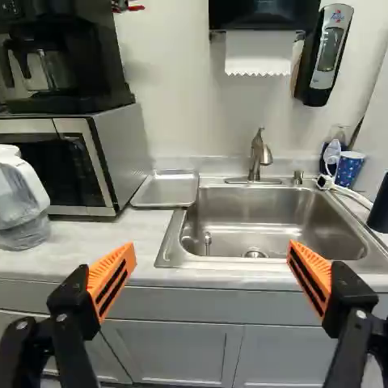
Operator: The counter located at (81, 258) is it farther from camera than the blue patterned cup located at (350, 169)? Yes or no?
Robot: No.
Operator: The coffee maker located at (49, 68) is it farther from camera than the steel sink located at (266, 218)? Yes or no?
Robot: No.
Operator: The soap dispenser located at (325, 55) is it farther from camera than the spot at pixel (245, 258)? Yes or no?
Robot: Yes.
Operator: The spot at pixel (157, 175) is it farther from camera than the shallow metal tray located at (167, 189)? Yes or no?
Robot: Yes.
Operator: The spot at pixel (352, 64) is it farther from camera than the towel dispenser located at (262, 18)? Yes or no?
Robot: Yes.
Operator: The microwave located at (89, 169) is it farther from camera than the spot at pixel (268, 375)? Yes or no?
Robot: No.
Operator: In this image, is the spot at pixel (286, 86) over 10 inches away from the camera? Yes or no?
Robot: Yes.
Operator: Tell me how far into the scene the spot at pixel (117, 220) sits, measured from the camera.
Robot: Close to 26.3 inches.
